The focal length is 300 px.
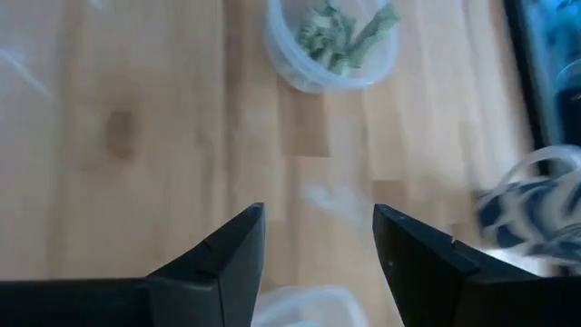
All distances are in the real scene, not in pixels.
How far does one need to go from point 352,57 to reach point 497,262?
0.202m

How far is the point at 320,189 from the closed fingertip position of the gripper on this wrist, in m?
0.130

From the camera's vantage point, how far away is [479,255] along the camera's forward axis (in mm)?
67

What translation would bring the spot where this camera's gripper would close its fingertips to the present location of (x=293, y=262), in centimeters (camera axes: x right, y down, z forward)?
(-1.1, 5.3, 10.8)

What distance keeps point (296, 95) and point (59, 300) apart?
0.737 ft

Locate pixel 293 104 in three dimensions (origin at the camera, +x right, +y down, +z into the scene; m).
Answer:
(0.000, -0.050, 0.244)

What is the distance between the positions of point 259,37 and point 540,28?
1.435 ft

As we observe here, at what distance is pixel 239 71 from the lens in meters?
0.227

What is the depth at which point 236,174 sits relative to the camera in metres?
0.210

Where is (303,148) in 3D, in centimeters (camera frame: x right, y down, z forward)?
(0.8, -1.3, 23.9)

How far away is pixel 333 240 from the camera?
23.5 cm

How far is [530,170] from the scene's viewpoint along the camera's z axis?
0.375 metres

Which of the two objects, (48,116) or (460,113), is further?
(460,113)

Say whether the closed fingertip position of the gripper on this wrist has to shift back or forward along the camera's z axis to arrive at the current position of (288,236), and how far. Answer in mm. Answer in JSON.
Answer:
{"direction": "forward", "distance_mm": 109}

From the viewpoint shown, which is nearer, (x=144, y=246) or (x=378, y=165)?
(x=144, y=246)

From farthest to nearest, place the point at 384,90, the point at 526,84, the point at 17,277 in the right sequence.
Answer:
the point at 526,84 → the point at 384,90 → the point at 17,277

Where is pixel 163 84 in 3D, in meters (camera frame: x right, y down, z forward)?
(-0.088, -0.055, 0.200)

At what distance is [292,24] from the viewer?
253mm

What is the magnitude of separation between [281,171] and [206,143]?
0.059 meters

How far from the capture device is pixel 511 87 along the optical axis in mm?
406

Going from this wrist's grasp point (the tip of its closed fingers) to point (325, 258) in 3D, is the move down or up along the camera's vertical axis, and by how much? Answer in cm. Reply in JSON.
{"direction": "down", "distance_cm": 5.4}

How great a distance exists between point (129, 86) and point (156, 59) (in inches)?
1.07

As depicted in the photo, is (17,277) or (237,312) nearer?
(237,312)

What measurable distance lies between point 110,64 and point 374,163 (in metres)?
0.218

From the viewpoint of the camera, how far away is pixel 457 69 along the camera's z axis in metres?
0.358

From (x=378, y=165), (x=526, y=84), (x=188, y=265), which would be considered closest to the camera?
(x=188, y=265)

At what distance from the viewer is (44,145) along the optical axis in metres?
0.164
